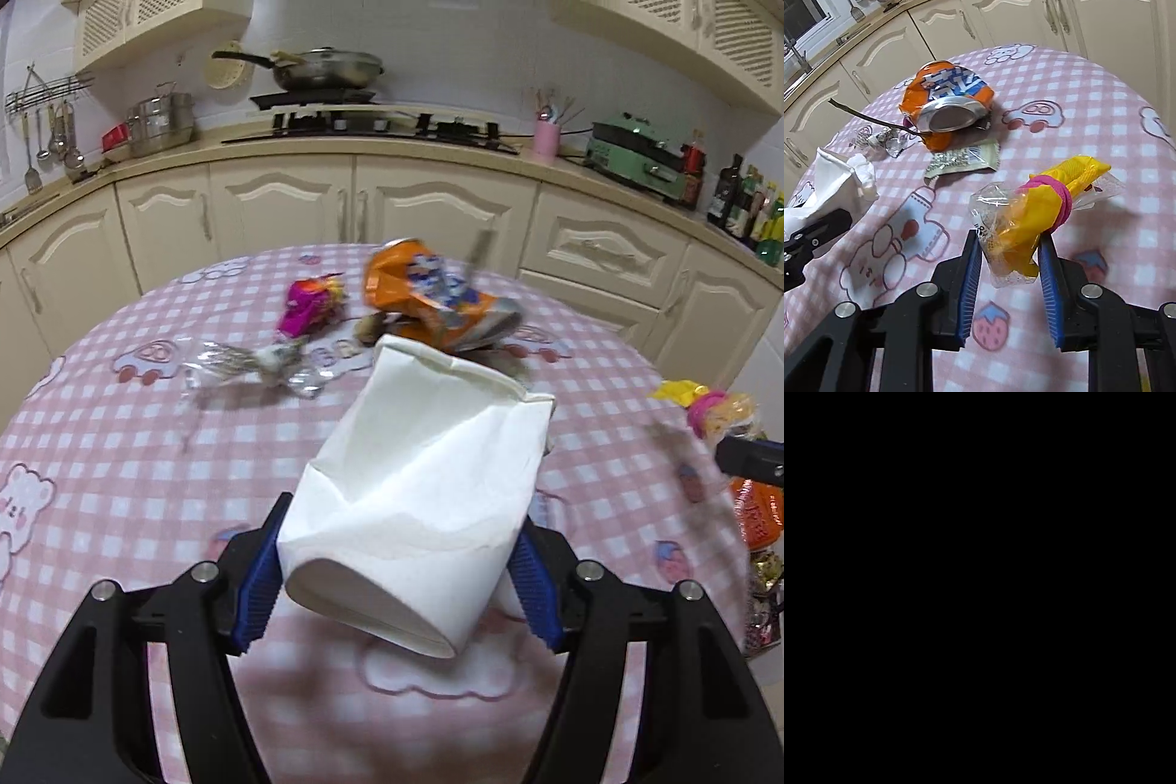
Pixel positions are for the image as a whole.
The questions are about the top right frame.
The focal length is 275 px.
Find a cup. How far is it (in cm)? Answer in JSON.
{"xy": [840, 182], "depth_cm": 17.4}
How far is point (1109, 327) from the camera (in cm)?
6.2
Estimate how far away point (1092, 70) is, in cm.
28.6
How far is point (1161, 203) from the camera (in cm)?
16.1
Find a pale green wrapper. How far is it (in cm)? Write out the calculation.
Location: (964, 161)
Opposite edges: (929, 163), (1000, 154)
Size in pixels = sqrt((1000 - 929)**2 + (163 - 154)**2) = 72 px
True size ~ 6.6 cm
Depth = focal length * true size / size in pixels = 275 * 6.6 / 72 = 25.2 cm
